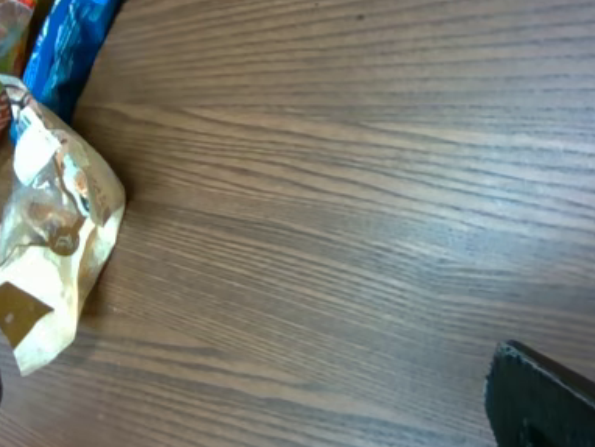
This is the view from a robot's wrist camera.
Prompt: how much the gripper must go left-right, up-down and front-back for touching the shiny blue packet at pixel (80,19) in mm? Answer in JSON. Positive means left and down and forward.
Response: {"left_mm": 133, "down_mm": -21, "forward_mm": 357}

